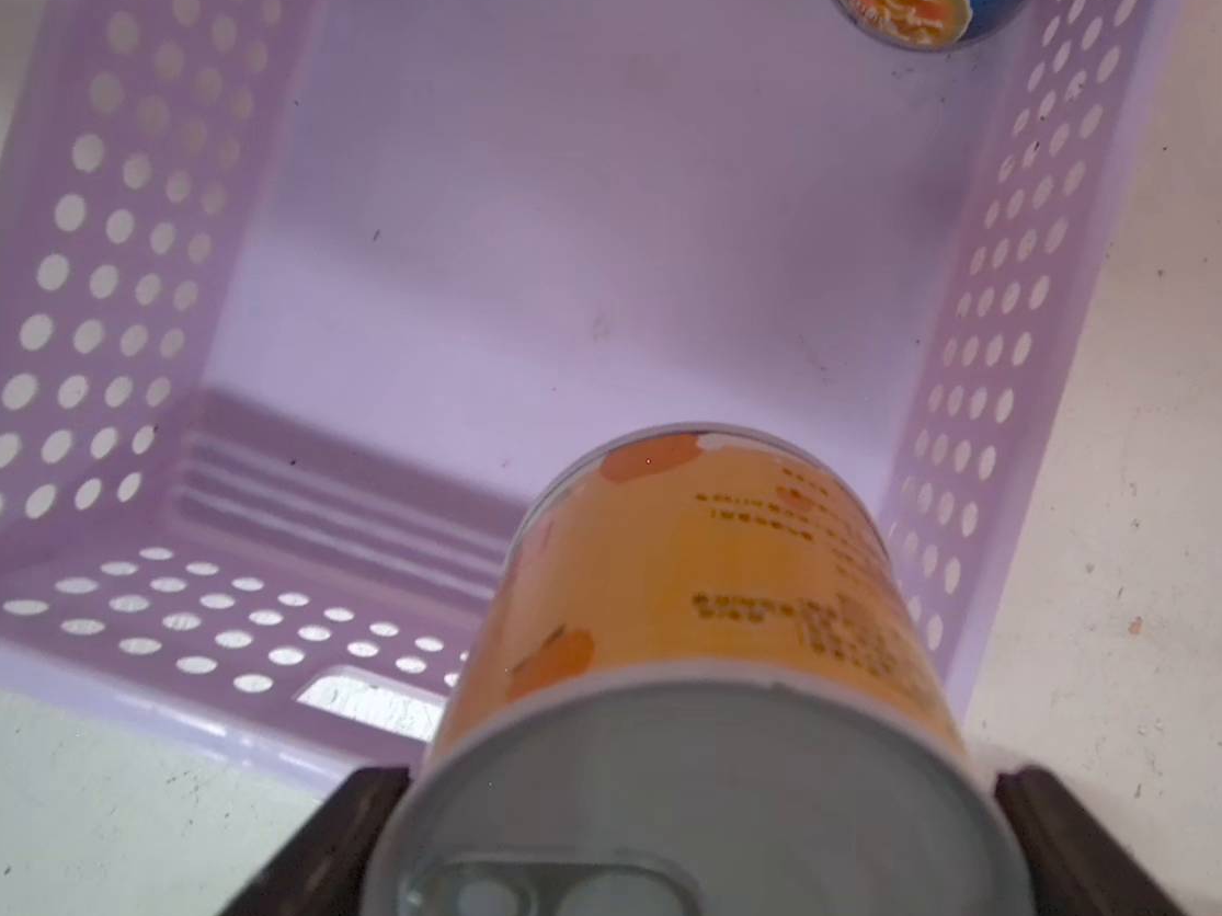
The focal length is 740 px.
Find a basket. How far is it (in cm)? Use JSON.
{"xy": [425, 210], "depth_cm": 25.4}
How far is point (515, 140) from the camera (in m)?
0.255
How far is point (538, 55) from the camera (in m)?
0.255
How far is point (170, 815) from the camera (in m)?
0.256
